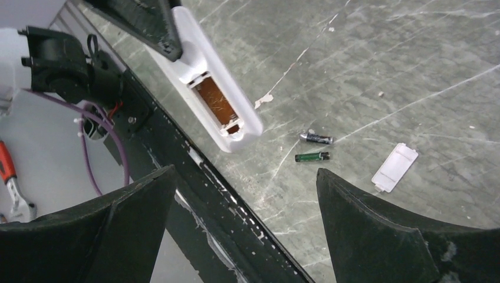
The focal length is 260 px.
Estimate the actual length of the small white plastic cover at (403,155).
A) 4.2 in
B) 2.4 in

B

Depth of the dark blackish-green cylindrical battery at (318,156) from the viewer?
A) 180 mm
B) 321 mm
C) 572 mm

B

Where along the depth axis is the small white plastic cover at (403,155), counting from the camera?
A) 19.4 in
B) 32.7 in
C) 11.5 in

C

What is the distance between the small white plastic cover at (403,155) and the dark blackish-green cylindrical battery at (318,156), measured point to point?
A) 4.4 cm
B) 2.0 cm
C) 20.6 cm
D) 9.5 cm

D

